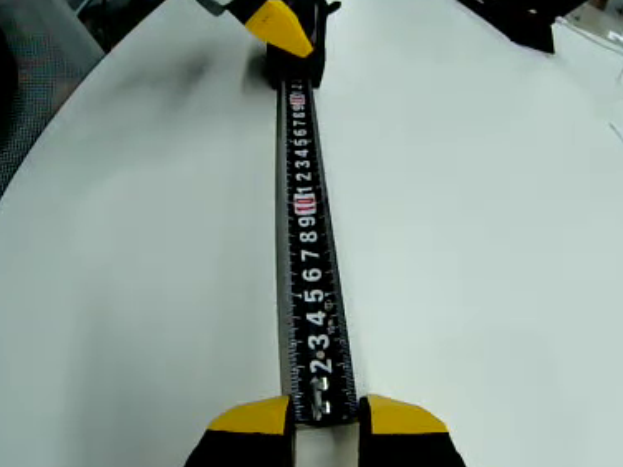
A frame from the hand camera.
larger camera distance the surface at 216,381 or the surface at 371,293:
the surface at 371,293
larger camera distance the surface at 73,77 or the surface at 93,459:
the surface at 73,77
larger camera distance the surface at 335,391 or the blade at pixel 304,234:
the blade at pixel 304,234
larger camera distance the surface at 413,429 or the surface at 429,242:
the surface at 429,242
